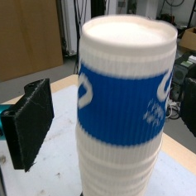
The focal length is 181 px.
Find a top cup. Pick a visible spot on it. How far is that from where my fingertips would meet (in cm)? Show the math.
Where the fingertips would meet: at (116, 109), depth ≈ 11.2 cm
Top cup: at (126, 103), depth ≈ 10.3 cm
Ahead = object depth - fingertip depth = 10.3 - 11.2 = -0.9 cm
Right of the fingertips ≈ 0.5 cm
Down from the fingertips ≈ -0.4 cm
Total distance = √(ahead² + right² + down²) = √((-0.9)² + 0.5² + (-0.4)²) = 1.1 cm
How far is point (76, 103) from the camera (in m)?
0.640
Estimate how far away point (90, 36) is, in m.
0.098
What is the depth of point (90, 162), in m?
0.143
